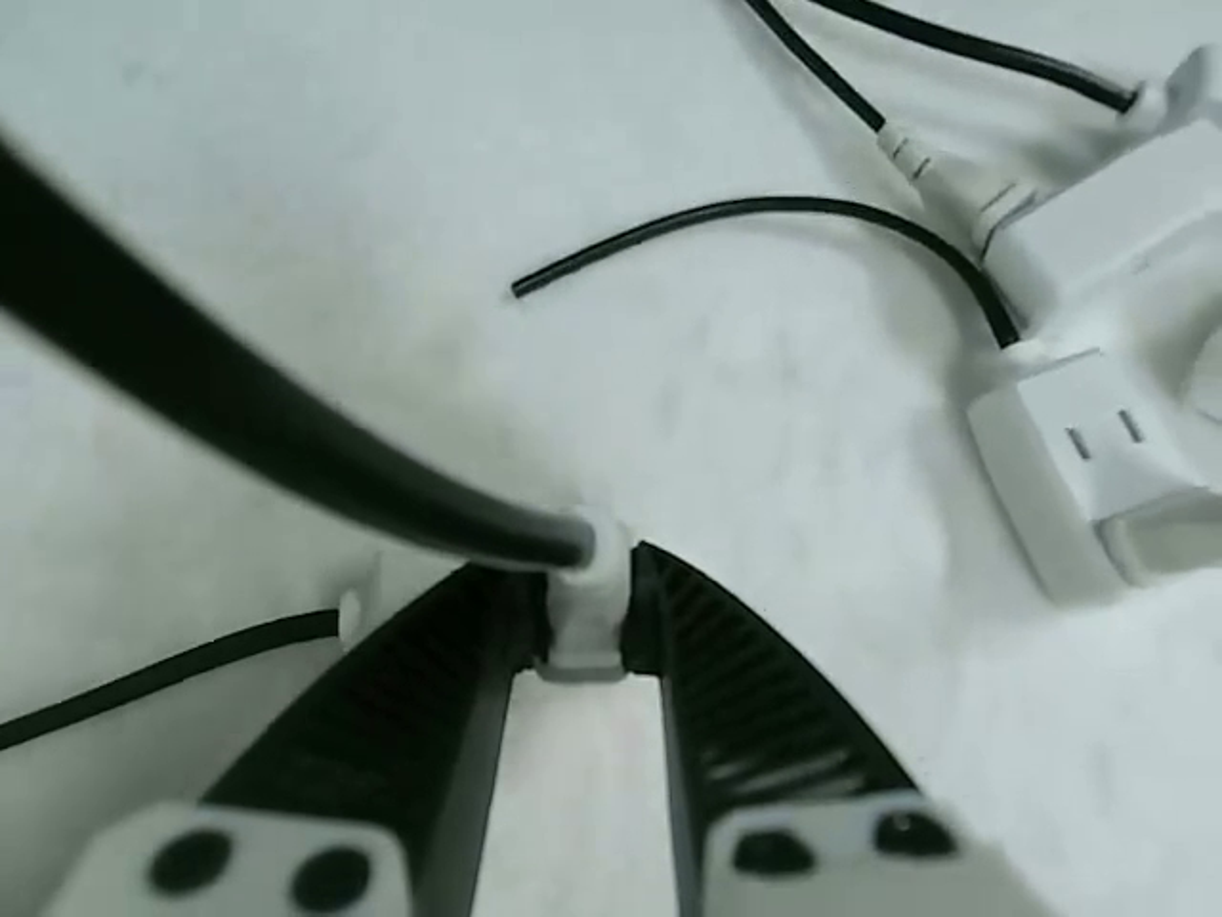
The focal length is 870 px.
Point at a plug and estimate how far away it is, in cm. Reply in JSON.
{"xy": [579, 627], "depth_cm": 12.4}
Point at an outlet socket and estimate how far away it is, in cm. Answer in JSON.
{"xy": [1100, 459], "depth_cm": 16.9}
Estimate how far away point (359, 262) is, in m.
0.201
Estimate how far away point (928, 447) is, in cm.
19.0
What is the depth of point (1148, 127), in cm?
20.0
